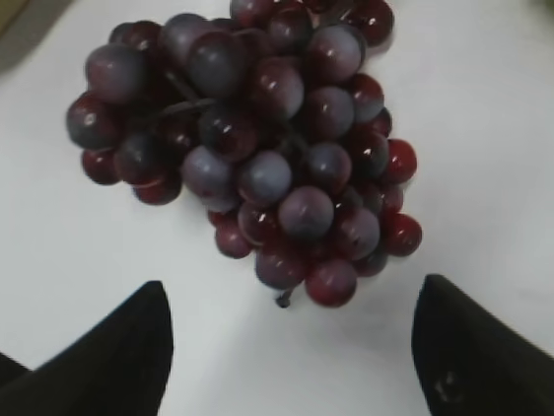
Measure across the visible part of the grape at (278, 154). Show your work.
Physical size ≈ 10.6 cm
Endpoints: (96, 183), (388, 137)
Size in the image = √((388 - 96)² + (183 - 137)²) = 296 px
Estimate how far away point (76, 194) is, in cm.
21.8
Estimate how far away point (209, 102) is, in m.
0.152
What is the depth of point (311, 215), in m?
0.146
